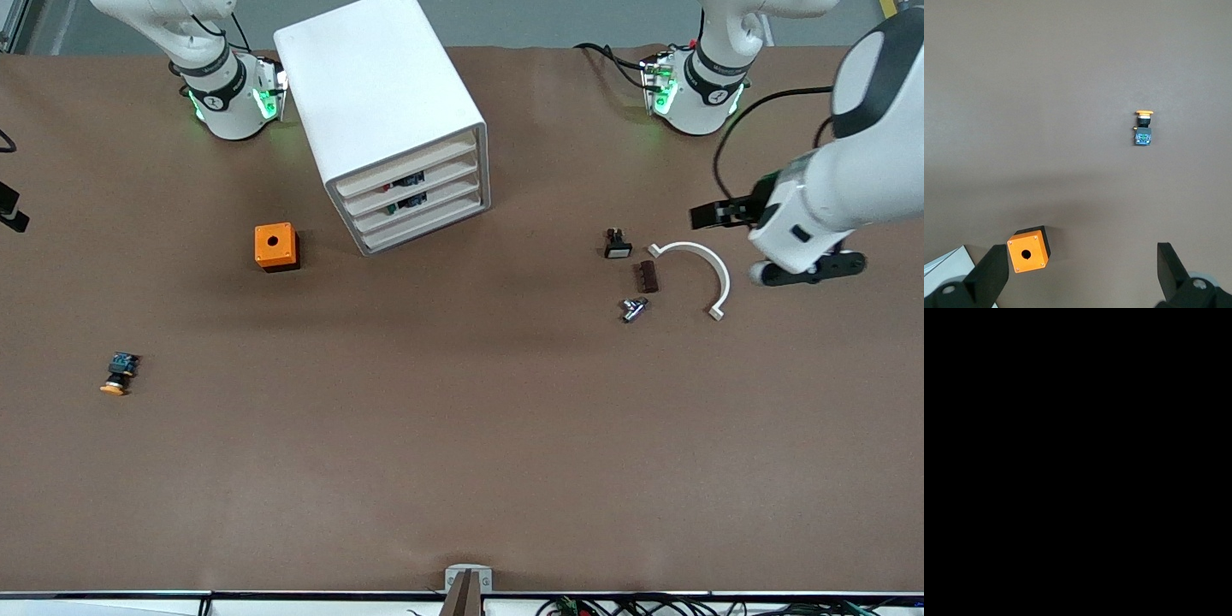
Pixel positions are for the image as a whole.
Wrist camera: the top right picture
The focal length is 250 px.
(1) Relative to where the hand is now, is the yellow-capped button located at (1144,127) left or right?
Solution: Right
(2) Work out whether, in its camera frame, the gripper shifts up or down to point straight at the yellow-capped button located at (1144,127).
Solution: Up
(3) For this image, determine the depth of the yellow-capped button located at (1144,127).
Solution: 0.571 meters
